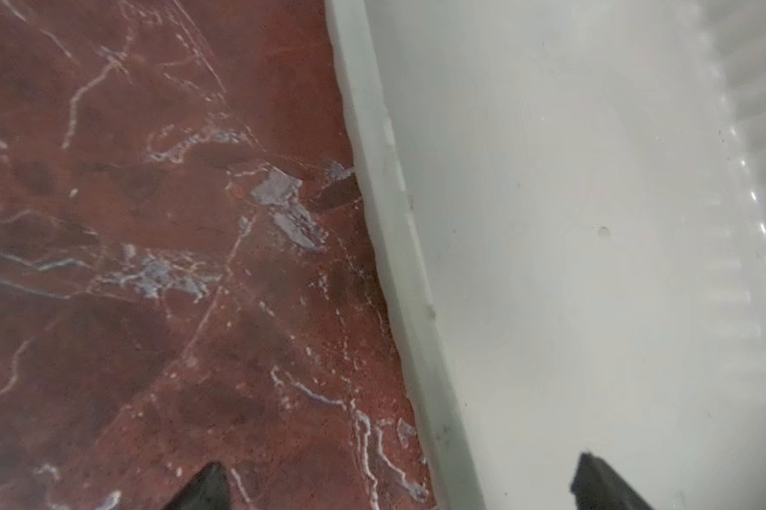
In the pointing direction, the distance still to close between the jaws and the storage box at x=558, y=177 is 13.5 cm.
Laterally, the storage box at x=558, y=177 lies away from the gripper tips by 7.4 cm to the right.
